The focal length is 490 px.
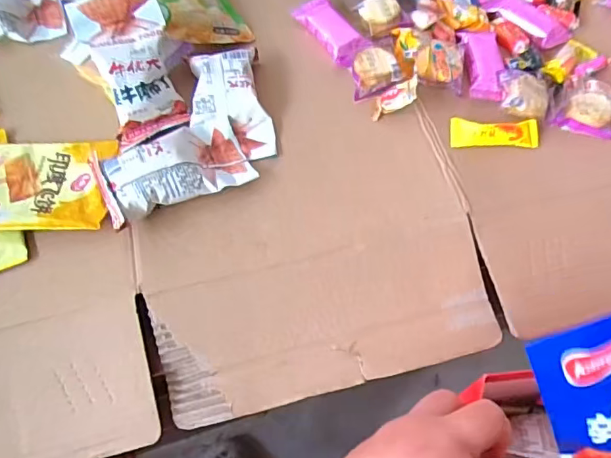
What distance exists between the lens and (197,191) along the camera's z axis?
423mm

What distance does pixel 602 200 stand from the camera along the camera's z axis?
1.436ft

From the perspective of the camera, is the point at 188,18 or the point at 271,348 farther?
the point at 188,18

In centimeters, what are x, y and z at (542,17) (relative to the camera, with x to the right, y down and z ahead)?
(25.8, -23.0, 53.7)

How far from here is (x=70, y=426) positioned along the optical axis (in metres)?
0.372

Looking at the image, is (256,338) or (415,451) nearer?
(415,451)

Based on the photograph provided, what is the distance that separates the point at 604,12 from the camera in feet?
1.807

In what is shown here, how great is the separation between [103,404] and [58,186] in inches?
7.77

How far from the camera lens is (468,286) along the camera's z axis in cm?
40.9

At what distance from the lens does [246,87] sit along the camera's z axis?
468 mm

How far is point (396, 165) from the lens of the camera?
449mm

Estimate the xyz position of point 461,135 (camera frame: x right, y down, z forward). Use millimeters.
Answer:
(145, -87, 456)

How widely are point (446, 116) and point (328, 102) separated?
11.5cm

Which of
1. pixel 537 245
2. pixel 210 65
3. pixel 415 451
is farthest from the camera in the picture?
pixel 210 65

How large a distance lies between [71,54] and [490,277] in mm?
459

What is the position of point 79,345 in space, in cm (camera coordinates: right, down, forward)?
(-17.9, 9.3, 39.1)

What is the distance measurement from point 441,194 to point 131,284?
0.896 feet

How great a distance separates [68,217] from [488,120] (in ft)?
1.286

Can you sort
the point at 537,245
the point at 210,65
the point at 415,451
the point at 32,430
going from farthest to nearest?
1. the point at 210,65
2. the point at 537,245
3. the point at 32,430
4. the point at 415,451

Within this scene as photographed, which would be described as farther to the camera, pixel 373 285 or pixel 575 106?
pixel 575 106

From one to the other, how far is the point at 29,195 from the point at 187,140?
0.475ft

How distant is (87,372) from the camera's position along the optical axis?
38.5cm

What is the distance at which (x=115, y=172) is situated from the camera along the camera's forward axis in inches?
16.23
